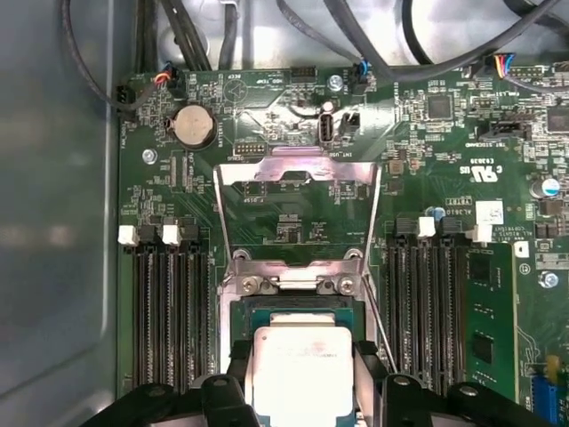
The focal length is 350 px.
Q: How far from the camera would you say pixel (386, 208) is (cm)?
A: 17.3
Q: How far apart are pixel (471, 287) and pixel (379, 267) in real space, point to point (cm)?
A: 4.1
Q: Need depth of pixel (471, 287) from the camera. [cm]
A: 15.7
